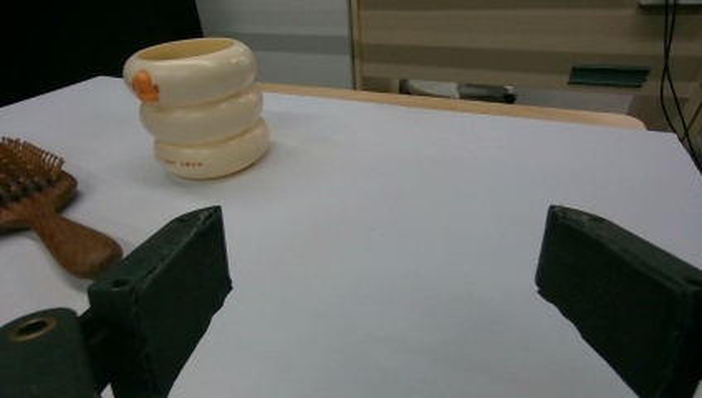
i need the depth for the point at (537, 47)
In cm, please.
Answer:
About 123.3 cm
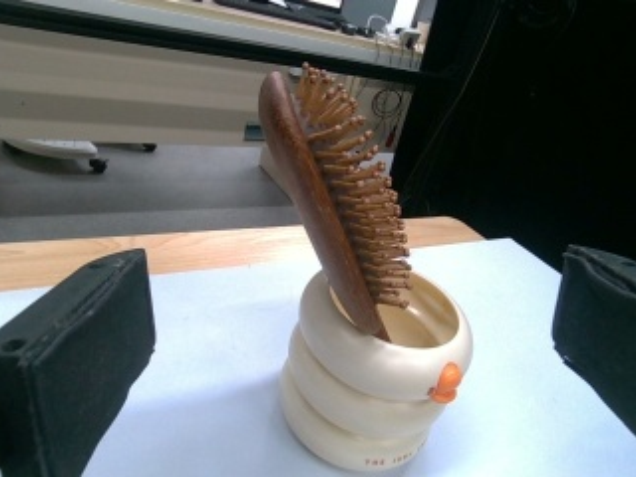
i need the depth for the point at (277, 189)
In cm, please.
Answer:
About 202.2 cm
